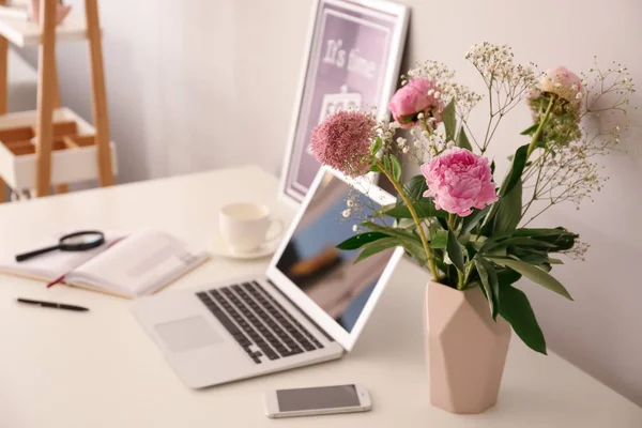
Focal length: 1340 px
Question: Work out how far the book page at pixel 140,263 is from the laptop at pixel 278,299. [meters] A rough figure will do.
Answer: It comes to 0.24 m.

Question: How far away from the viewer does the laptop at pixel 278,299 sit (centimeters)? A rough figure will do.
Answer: Approximately 202 cm.

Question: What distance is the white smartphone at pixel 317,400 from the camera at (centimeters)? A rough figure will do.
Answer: That's 176 cm.

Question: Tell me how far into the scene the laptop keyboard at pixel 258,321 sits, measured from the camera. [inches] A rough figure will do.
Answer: 77 in.

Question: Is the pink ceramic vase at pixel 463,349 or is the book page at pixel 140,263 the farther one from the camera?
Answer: The book page, by depth.

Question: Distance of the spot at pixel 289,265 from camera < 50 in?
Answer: No

